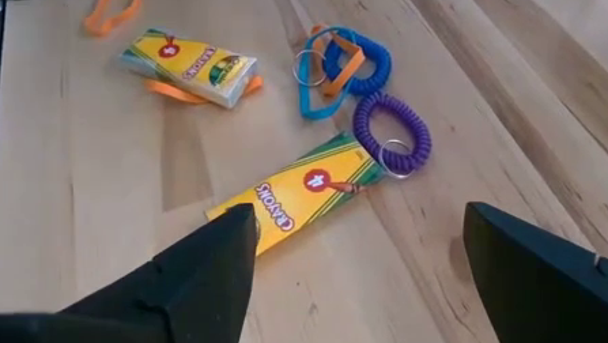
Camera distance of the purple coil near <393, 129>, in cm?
I'd say 27.4cm.
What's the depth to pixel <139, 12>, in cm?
About 36.0cm from the camera.
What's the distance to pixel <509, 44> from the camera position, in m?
It's 0.302m away.
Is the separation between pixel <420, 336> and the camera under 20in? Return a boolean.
true
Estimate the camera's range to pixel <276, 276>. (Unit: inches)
I'd say 9.4in.
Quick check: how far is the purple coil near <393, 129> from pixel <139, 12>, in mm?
Estimated: 235mm.
